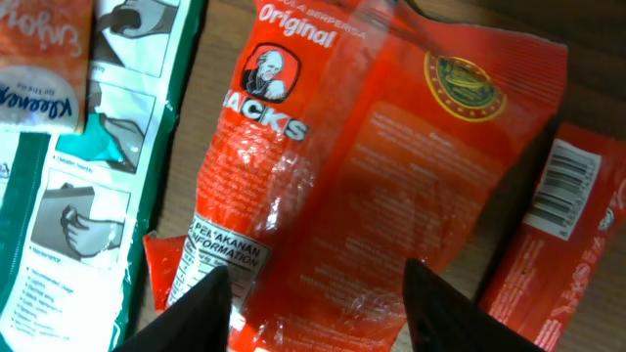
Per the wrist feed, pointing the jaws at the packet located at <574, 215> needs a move up.
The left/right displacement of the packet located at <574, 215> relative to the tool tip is 9.1 centimetres to the right.
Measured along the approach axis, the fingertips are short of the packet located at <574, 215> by 2.2 centimetres.
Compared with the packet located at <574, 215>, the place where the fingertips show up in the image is lower.
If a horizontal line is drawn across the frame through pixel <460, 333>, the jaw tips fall above it.
